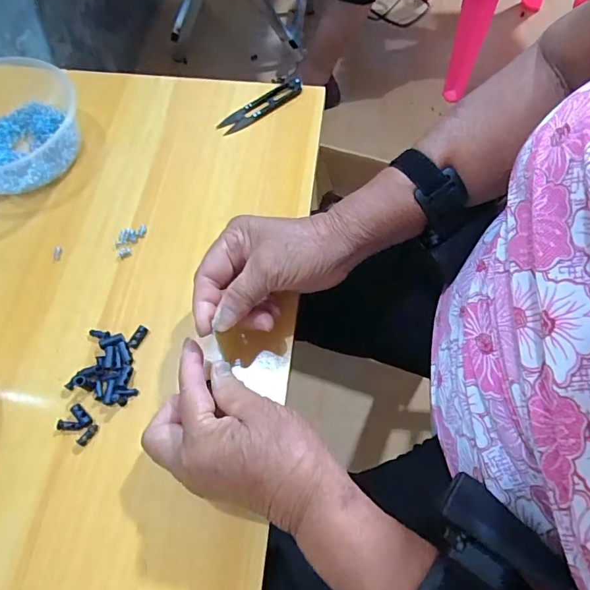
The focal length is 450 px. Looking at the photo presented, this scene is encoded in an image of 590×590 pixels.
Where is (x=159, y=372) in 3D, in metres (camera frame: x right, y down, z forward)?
(-0.107, 0.061, 0.372)

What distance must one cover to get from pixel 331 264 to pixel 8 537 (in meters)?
0.29

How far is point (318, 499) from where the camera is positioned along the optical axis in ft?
0.84

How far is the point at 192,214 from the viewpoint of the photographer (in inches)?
17.61

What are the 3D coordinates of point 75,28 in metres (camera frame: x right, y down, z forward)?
(-0.508, -0.626, 1.061)

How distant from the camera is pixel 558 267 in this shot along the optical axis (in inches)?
8.16

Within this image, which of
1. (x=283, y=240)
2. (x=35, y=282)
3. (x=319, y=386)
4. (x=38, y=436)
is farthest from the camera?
(x=319, y=386)

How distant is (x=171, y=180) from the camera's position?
451 millimetres

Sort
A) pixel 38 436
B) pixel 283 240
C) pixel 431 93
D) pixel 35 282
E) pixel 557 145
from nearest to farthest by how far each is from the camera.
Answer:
pixel 557 145
pixel 283 240
pixel 38 436
pixel 35 282
pixel 431 93

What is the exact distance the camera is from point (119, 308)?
1.307 ft

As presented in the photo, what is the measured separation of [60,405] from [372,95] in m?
1.10

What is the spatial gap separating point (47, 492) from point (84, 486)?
0.03 metres

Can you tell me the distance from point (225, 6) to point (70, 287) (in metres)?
1.11

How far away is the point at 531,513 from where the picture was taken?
258mm

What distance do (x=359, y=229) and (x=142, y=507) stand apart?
9.89 inches

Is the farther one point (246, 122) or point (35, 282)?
point (246, 122)

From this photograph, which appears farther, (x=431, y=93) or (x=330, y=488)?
(x=431, y=93)

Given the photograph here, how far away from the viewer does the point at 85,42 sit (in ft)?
3.58

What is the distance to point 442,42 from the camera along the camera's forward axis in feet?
4.11

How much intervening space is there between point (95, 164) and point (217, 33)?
37.78 inches

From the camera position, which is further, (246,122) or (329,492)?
(246,122)

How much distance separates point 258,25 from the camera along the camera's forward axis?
122.6 centimetres

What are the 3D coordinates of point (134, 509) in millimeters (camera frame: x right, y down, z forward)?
(-111, 150, 332)
